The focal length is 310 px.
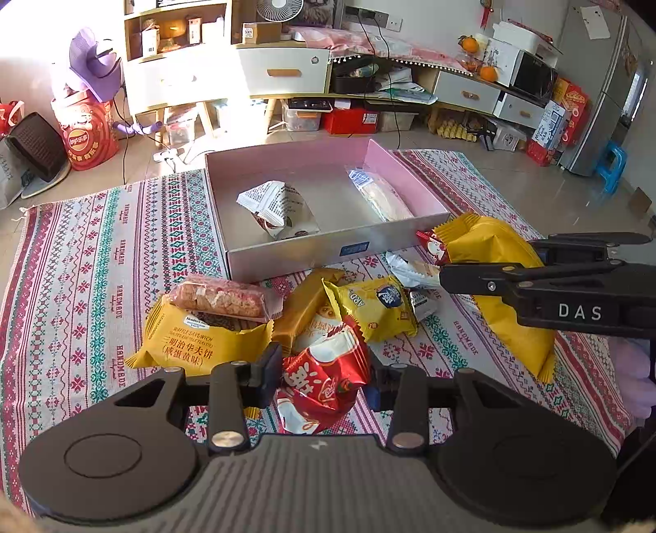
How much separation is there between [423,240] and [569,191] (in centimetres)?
210.3

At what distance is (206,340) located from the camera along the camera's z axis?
20.2 centimetres

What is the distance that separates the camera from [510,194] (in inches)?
49.51

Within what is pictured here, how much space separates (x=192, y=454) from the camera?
5.2 cm

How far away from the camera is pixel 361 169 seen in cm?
40.6

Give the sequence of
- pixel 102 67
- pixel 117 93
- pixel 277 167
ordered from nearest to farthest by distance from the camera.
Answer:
pixel 277 167
pixel 102 67
pixel 117 93

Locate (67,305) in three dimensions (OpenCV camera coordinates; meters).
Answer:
(-0.264, 0.026, 0.239)

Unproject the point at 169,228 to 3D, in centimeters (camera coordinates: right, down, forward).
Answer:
(-17.7, -6.1, 32.7)

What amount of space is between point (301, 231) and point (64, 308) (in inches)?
10.63

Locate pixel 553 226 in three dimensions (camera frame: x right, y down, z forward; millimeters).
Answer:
(1165, -269, 1170)

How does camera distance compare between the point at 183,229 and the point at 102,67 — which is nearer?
the point at 183,229

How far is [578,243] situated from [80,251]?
48.0cm

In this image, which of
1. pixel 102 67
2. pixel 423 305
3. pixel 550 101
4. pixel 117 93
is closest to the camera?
pixel 423 305

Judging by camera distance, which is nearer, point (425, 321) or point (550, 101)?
point (425, 321)

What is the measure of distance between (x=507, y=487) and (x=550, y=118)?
2.239 meters

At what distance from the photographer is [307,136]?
1209 mm

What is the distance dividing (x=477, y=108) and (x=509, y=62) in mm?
375

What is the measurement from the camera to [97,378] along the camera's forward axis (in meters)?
0.203

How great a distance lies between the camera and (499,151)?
5.030 ft

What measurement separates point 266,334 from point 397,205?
0.774 feet

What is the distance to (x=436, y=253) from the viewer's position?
0.319 meters

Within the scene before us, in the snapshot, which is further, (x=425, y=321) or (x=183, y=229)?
(x=183, y=229)

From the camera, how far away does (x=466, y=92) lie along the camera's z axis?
1.208m
